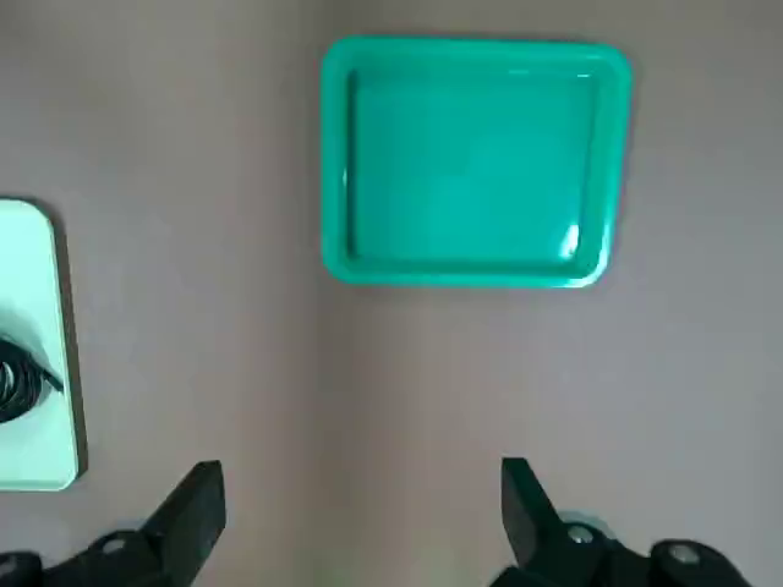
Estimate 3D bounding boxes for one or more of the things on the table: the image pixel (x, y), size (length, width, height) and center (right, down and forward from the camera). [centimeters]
- green plastic tray: [445, 162], [33.9, 26.2, 2.8], [9.2, -14.1, 53.7] cm

